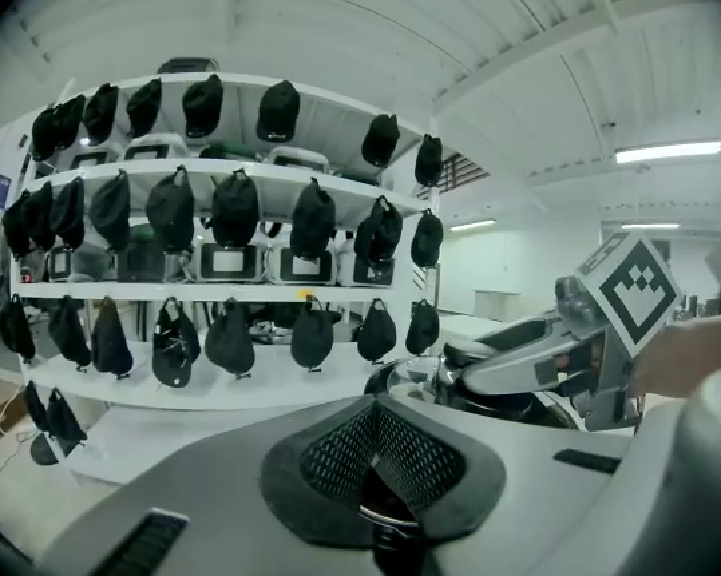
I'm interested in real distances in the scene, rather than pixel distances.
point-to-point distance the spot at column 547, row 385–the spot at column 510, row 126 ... 2.8 meters
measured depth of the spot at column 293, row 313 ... 1.6 meters
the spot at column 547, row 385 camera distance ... 0.1 meters
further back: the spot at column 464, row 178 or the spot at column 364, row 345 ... the spot at column 464, row 178
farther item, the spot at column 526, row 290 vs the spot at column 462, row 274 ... the spot at column 462, row 274
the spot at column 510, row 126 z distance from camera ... 1.6 meters
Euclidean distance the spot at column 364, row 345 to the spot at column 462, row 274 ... 4.3 meters
